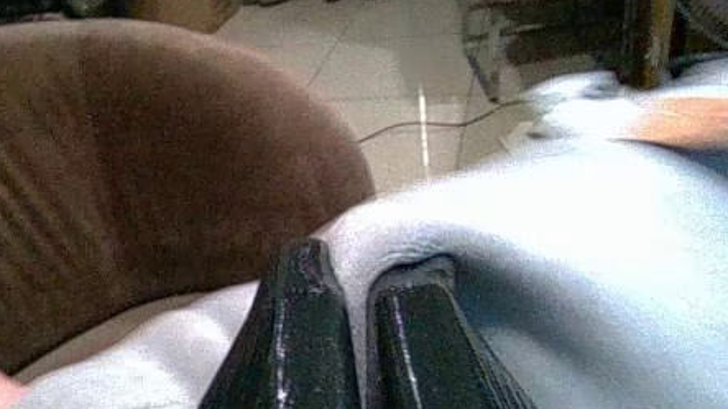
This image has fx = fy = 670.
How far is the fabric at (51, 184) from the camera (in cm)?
78.8
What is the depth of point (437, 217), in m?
0.095
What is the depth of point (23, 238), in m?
0.746
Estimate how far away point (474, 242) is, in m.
0.094
